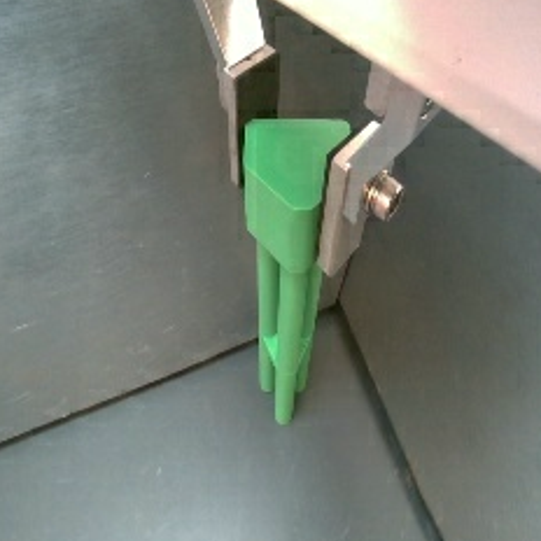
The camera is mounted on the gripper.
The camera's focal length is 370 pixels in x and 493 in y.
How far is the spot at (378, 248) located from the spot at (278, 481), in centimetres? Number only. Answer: 13.5
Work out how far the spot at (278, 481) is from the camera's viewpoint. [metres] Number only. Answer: 0.221
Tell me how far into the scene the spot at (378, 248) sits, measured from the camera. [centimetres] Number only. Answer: 25.7
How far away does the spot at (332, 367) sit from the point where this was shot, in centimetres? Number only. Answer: 25.7
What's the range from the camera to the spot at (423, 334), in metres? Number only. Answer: 0.224
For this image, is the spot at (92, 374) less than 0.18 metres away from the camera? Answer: nope
